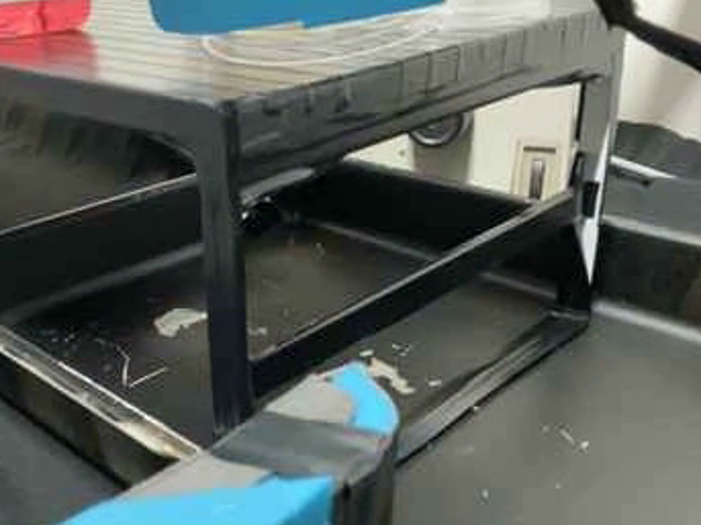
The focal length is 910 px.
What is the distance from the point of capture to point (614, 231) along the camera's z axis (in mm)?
447

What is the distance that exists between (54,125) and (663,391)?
541 millimetres

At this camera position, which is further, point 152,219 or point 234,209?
point 152,219

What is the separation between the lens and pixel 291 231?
560 millimetres

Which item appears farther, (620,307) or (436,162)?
(436,162)

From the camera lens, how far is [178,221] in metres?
0.514

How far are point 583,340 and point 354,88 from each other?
0.215 m

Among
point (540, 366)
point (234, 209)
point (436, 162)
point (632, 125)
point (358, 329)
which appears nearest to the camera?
point (234, 209)

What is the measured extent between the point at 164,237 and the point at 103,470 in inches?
8.11

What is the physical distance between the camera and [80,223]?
46.4 centimetres

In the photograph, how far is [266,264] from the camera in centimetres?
51.4

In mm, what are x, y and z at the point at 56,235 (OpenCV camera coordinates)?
(-150, -14, 455)

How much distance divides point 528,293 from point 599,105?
0.109m

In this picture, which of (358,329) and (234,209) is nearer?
(234,209)

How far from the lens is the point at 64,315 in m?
0.449

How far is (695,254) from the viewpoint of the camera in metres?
0.429

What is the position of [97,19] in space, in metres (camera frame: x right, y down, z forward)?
(-0.109, -0.105, 0.388)

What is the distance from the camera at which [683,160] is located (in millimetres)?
686

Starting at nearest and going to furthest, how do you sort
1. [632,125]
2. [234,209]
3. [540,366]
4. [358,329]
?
[234,209]
[358,329]
[540,366]
[632,125]

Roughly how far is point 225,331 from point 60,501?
4.46 inches

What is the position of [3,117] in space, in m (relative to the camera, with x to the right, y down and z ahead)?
(-0.302, -0.127, 0.775)

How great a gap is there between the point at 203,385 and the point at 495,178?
276mm

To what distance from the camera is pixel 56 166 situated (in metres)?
0.693
